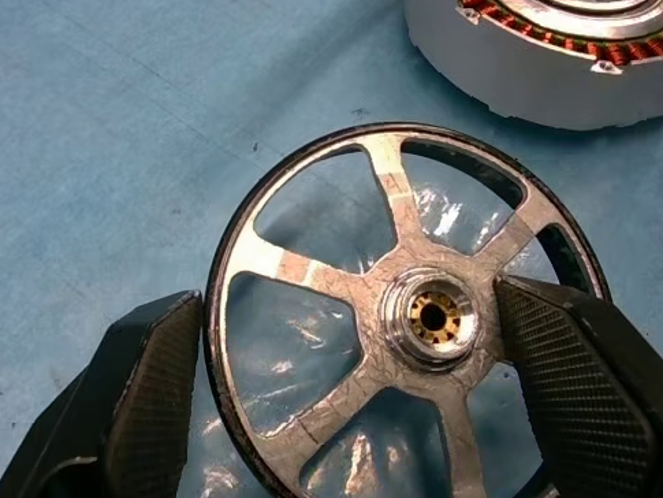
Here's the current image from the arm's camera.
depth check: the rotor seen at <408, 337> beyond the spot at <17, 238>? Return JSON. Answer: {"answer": false}
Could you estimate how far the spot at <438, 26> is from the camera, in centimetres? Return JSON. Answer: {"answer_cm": 14.6}
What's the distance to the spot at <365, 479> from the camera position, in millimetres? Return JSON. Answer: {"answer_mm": 112}
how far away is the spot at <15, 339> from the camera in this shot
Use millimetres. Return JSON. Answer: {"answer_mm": 120}
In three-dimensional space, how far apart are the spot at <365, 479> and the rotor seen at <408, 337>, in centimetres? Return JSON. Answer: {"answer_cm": 3.5}
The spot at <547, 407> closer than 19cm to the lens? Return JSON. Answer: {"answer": true}
